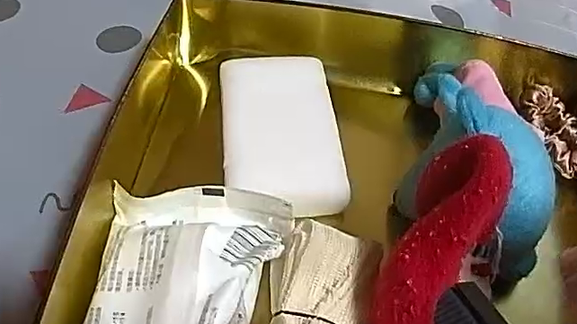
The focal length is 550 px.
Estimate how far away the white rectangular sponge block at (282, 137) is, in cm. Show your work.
Physical span ≈ 5.8 cm
Opposite edges: (222, 140), (340, 135)
Span in pixels = √((340 − 222)² + (140 − 135)²) = 118 px
Depth = focal length × physical span / span in pixels = 550 × 5.8 / 118 = 27.0 cm
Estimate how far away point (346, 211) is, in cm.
26.3
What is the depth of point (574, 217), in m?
0.26
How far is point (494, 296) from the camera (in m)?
0.23
